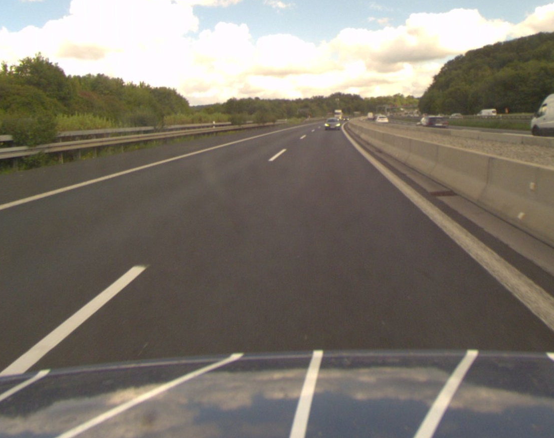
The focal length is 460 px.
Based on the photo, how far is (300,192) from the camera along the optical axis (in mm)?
10266

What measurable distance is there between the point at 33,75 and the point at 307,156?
51.3 metres

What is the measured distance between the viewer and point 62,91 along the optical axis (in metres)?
60.7

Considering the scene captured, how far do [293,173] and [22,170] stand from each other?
30.3ft

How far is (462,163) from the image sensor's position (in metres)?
8.70

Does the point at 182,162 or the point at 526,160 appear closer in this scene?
the point at 526,160

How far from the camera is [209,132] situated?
134 ft

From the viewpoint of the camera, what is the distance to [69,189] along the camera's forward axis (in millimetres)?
11692

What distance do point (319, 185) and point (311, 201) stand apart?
2.04 meters

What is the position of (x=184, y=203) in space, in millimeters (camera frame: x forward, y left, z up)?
(9418, 1794, 360)

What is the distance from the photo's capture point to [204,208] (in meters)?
8.82

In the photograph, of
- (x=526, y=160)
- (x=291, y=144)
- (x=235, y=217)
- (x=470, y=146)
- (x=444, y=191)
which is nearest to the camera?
(x=235, y=217)

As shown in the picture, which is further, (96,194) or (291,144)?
(291,144)

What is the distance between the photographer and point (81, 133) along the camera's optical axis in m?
19.6

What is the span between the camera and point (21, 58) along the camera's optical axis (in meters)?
58.3

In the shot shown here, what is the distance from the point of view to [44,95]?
180 ft

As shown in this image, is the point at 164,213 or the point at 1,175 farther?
the point at 1,175

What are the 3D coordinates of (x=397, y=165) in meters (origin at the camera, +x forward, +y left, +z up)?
(14.81, -4.06, 1.75)

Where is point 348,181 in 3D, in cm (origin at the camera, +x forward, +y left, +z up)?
(1148, -184, 95)

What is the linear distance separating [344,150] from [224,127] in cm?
2437

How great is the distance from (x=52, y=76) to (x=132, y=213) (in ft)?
194

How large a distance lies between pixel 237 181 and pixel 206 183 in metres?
0.77

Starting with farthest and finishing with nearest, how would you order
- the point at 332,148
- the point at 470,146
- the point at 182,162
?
the point at 332,148 → the point at 182,162 → the point at 470,146
